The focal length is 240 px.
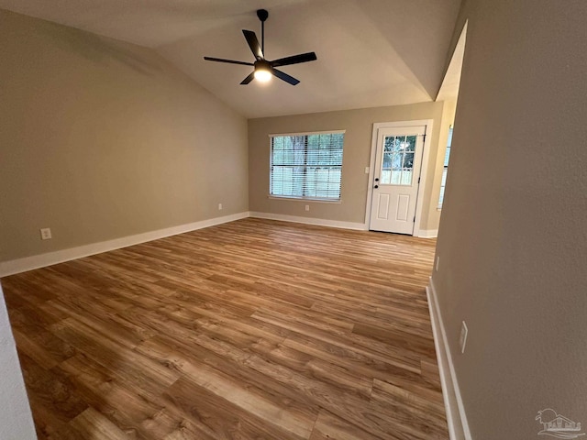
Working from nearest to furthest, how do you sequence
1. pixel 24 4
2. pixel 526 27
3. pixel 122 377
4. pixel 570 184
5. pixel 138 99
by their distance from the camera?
pixel 570 184 < pixel 526 27 < pixel 122 377 < pixel 24 4 < pixel 138 99

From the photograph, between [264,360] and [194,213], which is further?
[194,213]

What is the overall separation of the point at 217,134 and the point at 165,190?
160 cm

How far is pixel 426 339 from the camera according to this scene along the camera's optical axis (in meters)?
1.65

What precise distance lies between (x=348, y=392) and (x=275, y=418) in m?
0.39

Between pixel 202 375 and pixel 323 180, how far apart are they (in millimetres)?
4318

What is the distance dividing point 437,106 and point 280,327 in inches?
168

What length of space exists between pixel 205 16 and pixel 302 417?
381cm

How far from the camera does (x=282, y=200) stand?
5535 mm

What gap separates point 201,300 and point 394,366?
5.12 feet

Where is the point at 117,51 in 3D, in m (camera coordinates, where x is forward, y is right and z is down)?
(3.18, -2.32, -2.23)

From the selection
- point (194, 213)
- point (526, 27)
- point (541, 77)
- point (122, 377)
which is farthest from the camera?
point (194, 213)

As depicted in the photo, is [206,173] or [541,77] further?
[206,173]

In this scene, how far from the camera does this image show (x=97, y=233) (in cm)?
322

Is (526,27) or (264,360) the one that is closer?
(526,27)

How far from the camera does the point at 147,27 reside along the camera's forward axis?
2943mm

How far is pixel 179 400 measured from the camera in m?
1.18

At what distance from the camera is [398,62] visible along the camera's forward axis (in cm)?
314

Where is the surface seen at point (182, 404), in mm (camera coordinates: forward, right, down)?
(1154, -535, 888)

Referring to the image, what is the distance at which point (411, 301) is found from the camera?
7.05ft

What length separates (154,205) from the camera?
3879mm

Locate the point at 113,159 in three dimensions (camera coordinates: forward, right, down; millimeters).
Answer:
(3285, -2465, -834)

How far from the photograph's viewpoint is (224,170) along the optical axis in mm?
5098
